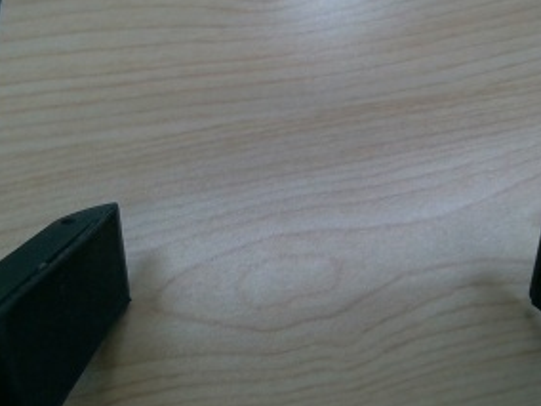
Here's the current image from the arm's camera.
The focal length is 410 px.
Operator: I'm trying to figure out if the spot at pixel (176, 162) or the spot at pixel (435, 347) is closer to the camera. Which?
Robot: spot at pixel (435, 347)
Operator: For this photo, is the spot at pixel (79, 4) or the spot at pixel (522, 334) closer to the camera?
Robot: spot at pixel (522, 334)
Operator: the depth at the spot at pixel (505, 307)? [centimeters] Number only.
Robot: 9
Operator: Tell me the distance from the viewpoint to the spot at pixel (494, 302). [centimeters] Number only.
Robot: 10
